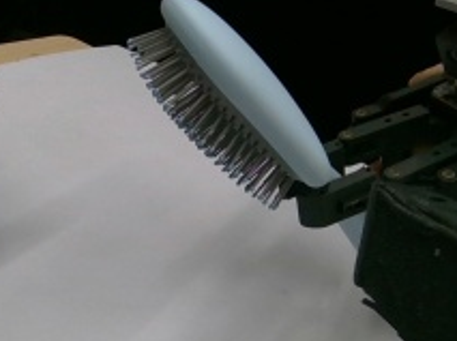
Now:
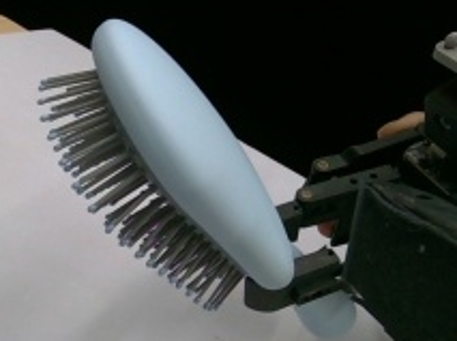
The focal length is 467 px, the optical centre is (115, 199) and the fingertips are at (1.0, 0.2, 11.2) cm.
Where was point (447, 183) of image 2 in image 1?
out of view
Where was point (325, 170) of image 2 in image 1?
[363, 116]
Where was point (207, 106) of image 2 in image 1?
[245, 45]
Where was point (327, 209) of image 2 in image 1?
[366, 146]
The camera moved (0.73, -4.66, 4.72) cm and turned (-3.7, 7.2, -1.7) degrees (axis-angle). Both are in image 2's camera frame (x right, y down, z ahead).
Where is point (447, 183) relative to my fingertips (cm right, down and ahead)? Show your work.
Match in image 1: out of view, so can't triangulate
Depth ≈ 19.3 cm
Right of the camera ≈ 13.9 cm
Down from the camera ≈ -0.7 cm
From the fingertips = (right, down, depth) − fingertips = (13.9, -0.7, 19.3) − (1.0, 0.2, 11.2) = (12.9, -0.9, 8.1) cm
Would the fingertips close on that exact spot? no
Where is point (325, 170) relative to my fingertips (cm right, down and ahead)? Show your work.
Match in image 1: (363, 116)
Lens distortion: small
With the camera's turn undone = (363, 116) rotated by (3.7, -7.2, 1.7) degrees = (297, 96)
Shift in y = 96 − 170 = -74 px
Pixels from centre = 96 − 199 = -103 px
Depth = (focal length × move down − pixels from centre × move ahead) ÷ shift = (467 × (-4.66) − (-103) × 4.72) ÷ (-74) = (-2176.22 − (-486.16)) ÷ (-74) = -1690.06 ÷ (-74) = 22.8 cm
Right of the camera = (x − centre x) × depth ÷ focal length = (325 − 115) × 22.8 ÷ 467 = 10.3 cm
Down from the camera = (y − centre y) × depth ÷ focal length = (170 − 199) × 22.8 ÷ 467 = -1.4 cm
From the fingertips = (right, down, depth) − fingertips = (10.3, -1.4, 22.8) − (1.0, 0.2, 11.2) = (9.3, -1.6, 11.6) cm
Would the fingertips close on that exact spot? no
